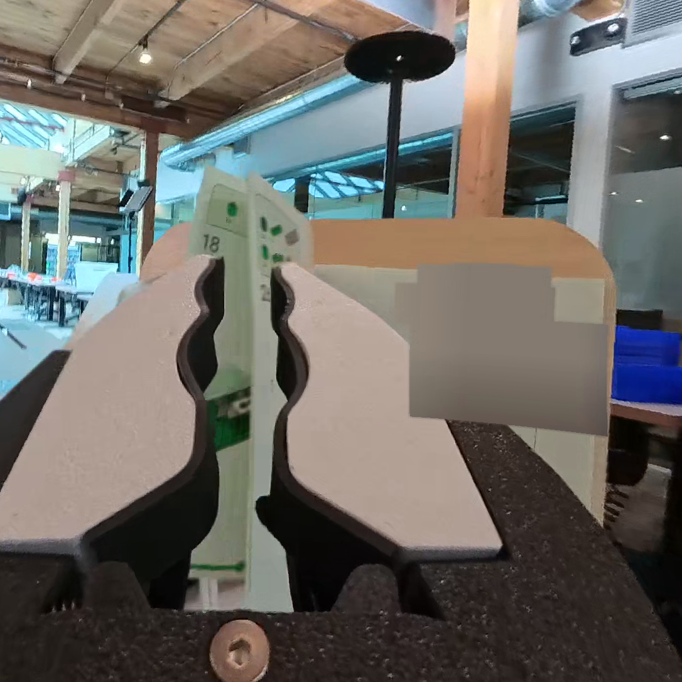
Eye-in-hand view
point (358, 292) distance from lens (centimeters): 34.1
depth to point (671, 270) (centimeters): 349.1
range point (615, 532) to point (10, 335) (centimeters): 268.4
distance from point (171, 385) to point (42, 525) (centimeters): 2.9
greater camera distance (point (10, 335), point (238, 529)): point (10, 335)
